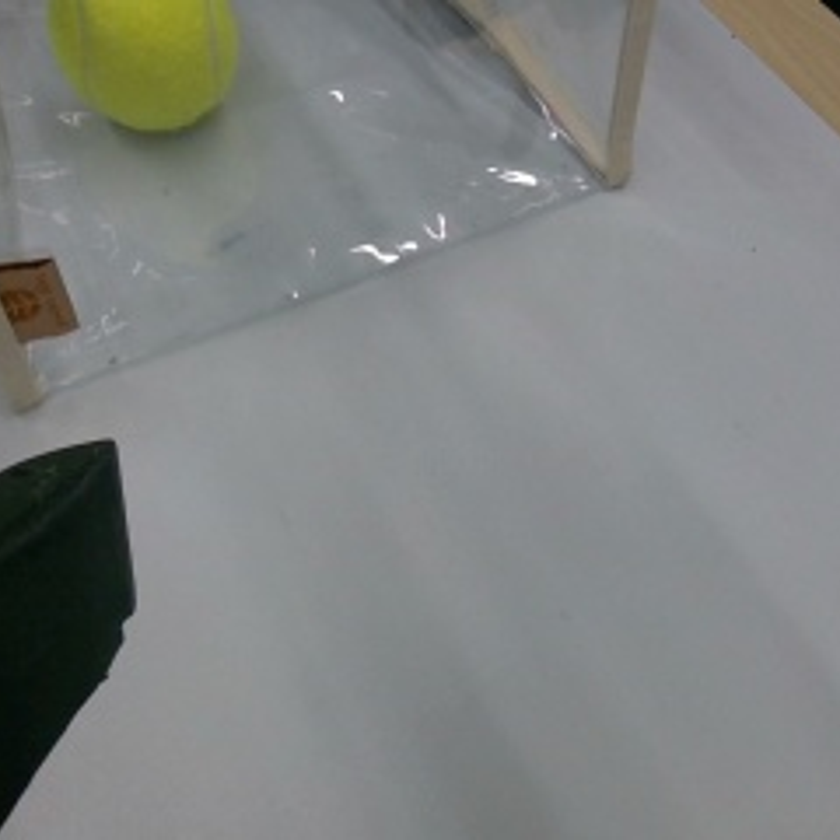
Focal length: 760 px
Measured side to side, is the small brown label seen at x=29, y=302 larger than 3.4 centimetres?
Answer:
no
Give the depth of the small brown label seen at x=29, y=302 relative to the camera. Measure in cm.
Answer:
21.8
